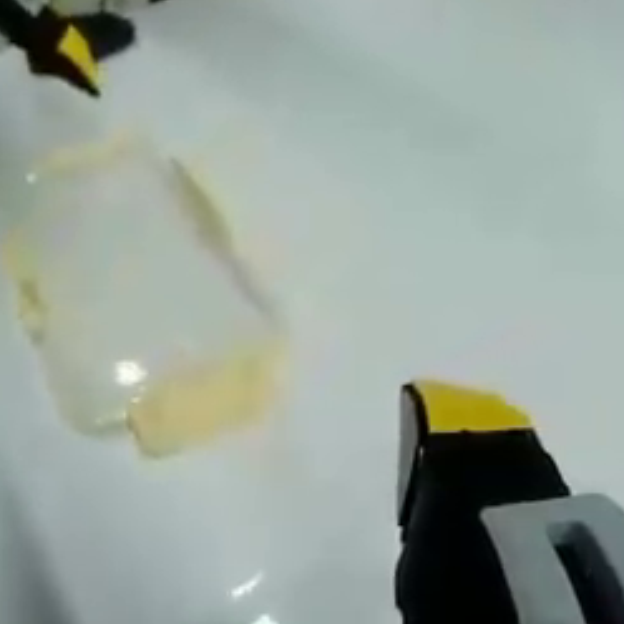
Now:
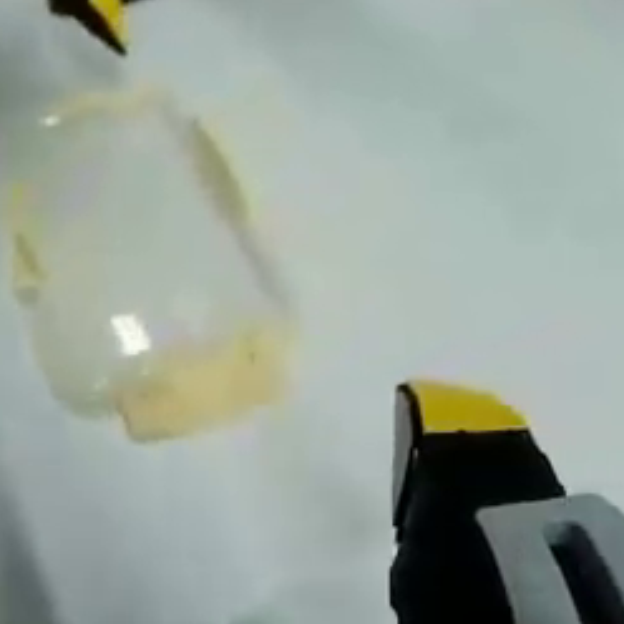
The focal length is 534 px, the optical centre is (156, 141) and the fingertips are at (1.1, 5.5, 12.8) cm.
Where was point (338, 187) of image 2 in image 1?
[315, 211]
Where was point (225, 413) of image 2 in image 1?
[227, 427]
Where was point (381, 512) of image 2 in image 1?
[383, 513]
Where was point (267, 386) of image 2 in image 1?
[265, 399]
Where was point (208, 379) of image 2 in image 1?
[209, 396]
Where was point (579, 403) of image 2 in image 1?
[577, 403]
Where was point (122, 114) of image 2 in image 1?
[105, 162]
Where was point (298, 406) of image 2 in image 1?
[294, 416]
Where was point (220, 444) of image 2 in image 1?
[222, 455]
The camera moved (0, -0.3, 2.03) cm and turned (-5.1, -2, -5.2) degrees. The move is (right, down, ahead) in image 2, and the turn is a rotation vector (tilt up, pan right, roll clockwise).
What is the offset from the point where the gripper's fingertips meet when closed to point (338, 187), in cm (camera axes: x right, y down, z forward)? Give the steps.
Same point in image 1: (315, 211)
Lens distortion: too large to triangulate
Depth by eye: about 27.1 cm
Right of the camera: about 9.6 cm
Down from the camera: about 2.5 cm
Offset = (right, down, depth) - fingertips = (9.6, 2.5, 27.1) - (1.1, 5.5, 12.8) = (8.5, -3.0, 14.3) cm
Would the fingertips close on that exact spot? no
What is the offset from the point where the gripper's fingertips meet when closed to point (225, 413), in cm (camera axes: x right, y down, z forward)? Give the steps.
Same point in image 1: (227, 427)
Lens distortion: too large to triangulate
Depth by eye: about 18.5 cm
Right of the camera: about 2.6 cm
Down from the camera: about 10.5 cm
Offset = (right, down, depth) - fingertips = (2.6, 10.5, 18.5) - (1.1, 5.5, 12.8) = (1.5, 5.0, 5.7) cm
Would the fingertips close on that exact spot? no
